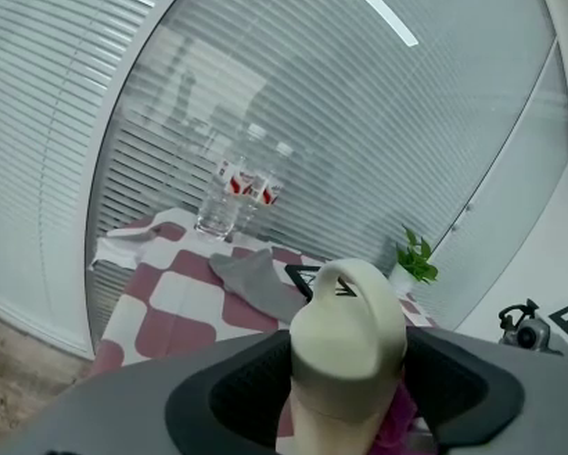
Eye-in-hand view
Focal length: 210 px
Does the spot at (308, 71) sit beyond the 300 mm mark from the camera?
Yep

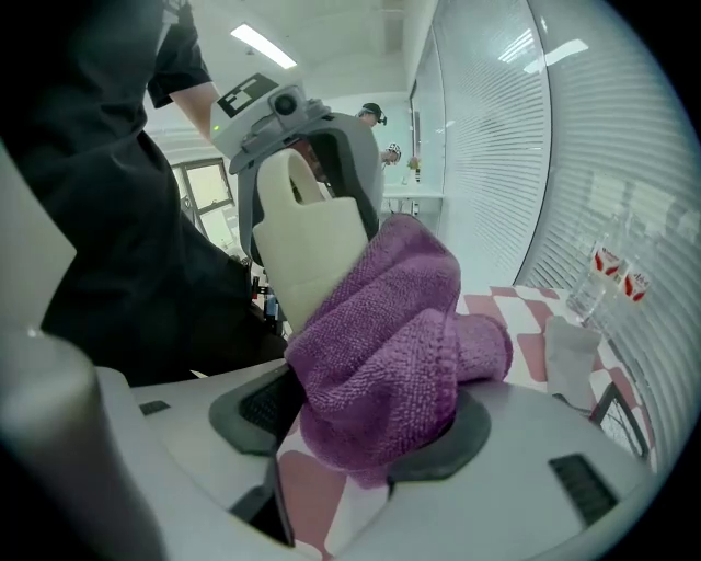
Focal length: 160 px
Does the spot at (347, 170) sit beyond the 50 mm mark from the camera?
Yep

